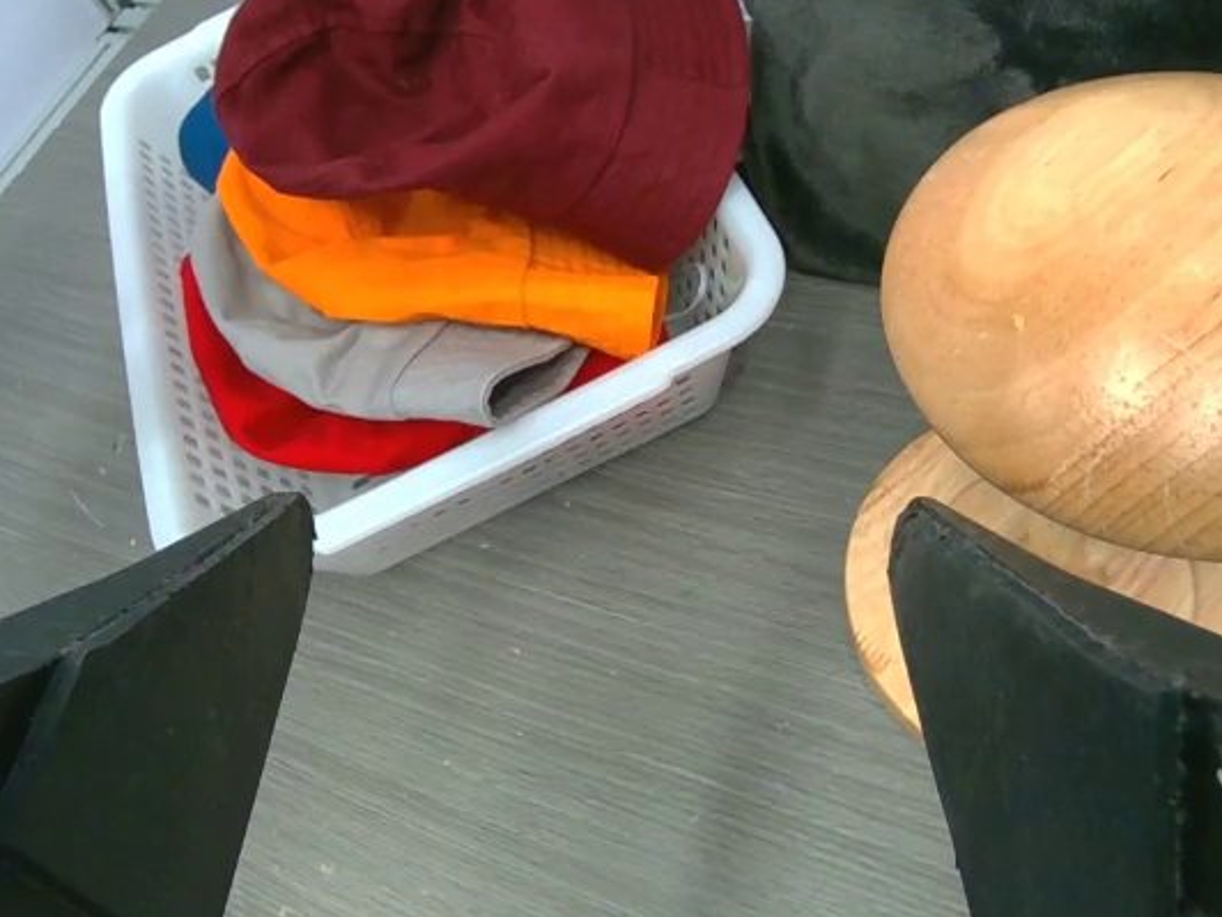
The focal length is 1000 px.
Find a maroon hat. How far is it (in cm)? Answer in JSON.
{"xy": [492, 63], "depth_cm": 41.6}
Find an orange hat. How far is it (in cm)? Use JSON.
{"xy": [398, 258], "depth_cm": 41.5}
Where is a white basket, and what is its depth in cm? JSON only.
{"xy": [391, 513], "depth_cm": 35.9}
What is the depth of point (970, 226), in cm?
21.2
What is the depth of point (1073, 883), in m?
0.09
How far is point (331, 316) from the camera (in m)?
0.41
